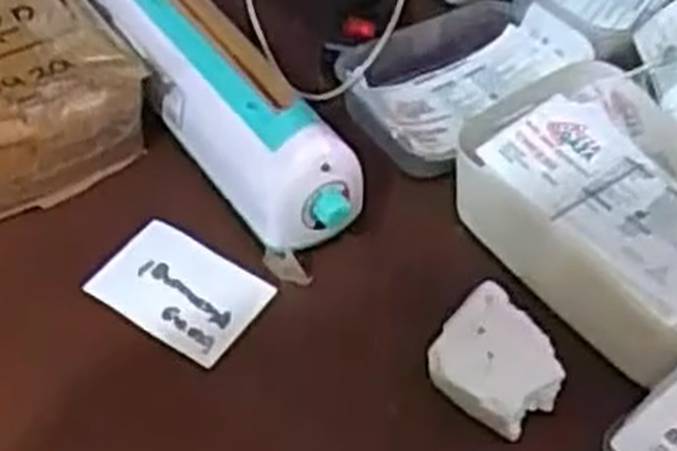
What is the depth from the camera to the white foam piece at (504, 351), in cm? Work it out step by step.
Edges: (452, 314), (550, 412)
True span across the line of sight: about 8.0 cm
Apparent span = sqrt((550 - 452)^2 + (412 - 314)^2) = 139 px
Focal length: about 1060 px
Depth = focal length * true span / apparent span = 1060 * 8.0 / 139 = 61.0 cm
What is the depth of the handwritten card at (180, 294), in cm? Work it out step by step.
Edges: (114, 253), (243, 333)
True span across the line of sight: about 9.8 cm
Apparent span = sqrt((243 - 114)^2 + (333 - 253)^2) = 152 px
Depth = focal length * true span / apparent span = 1060 * 9.8 / 152 = 68.3 cm
